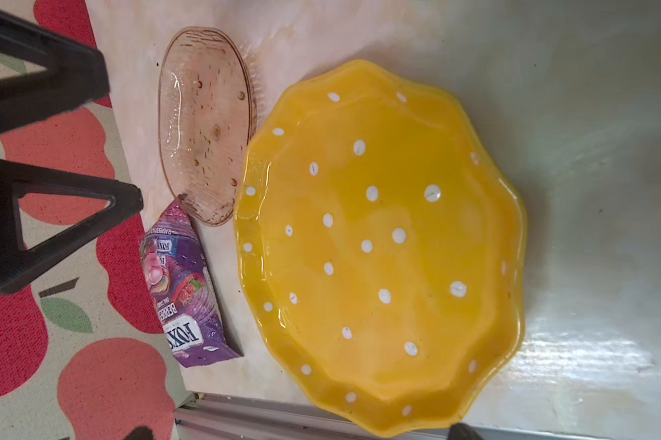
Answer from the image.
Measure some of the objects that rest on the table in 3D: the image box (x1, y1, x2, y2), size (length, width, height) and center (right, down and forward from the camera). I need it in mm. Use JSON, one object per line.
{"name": "yellow polka dot plate", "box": [234, 61, 526, 436], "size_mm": [189, 188, 23], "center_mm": [10, 22, 209]}

